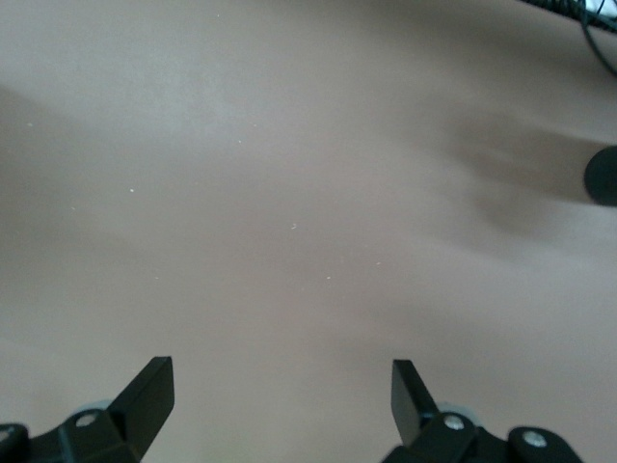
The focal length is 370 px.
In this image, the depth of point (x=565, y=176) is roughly 57.7 cm.
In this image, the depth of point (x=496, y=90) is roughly 56.3 cm.
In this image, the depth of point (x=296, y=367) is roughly 62.9 cm.
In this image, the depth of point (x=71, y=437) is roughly 9.9 cm.
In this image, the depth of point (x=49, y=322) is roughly 62.8 cm.
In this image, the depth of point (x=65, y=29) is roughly 56.5 cm.
